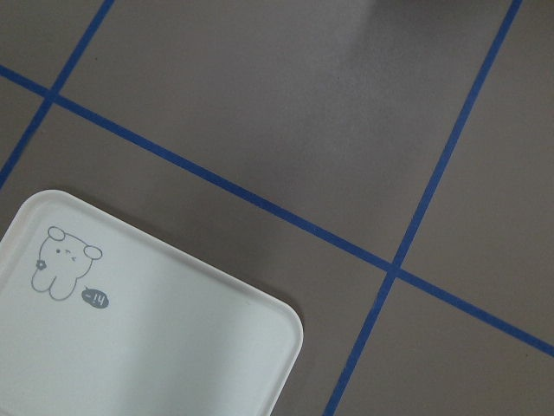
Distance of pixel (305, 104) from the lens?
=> 43.9 cm.
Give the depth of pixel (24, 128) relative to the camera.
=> 42.0 cm.
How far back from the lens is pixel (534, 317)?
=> 42.4 cm.
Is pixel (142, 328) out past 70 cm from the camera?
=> No.
